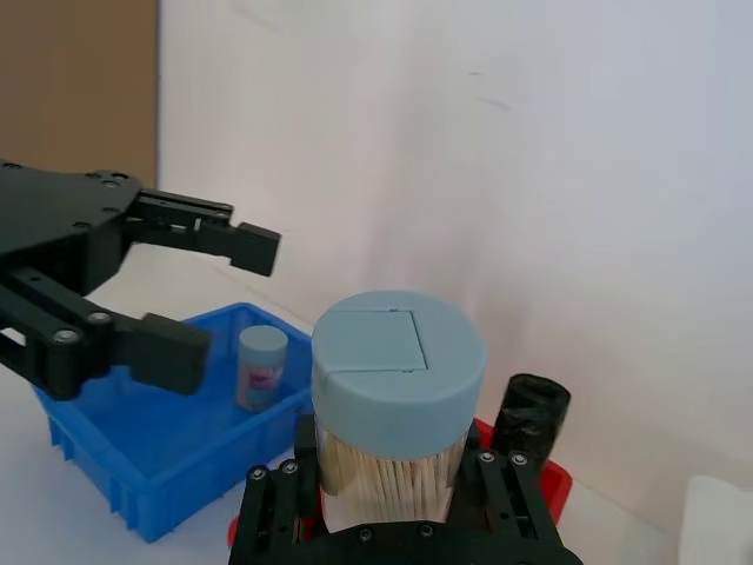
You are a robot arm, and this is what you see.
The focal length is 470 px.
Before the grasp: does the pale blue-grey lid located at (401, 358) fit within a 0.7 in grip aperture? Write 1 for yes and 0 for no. 0
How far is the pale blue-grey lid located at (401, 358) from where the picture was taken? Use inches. Around 4.5 in.
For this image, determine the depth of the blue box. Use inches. Looks like 16.7 in.
